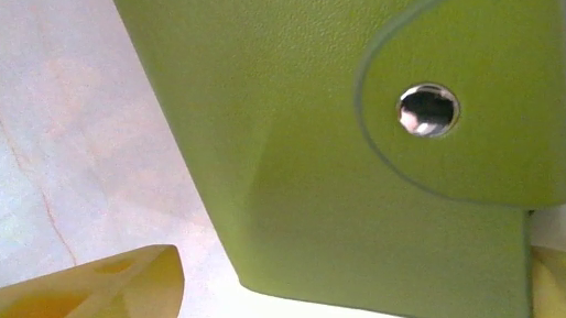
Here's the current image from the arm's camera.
Input: To line up with the snap button, should the gripper sidestep left or right?
Output: right
Input: Based on this camera view, which vertical direction (up or down) moves the gripper toward the snap button?
Output: up
Input: Straight-line distance from the fingertips of the gripper to the card holder near [301, 45]: at most 3cm?
Output: no
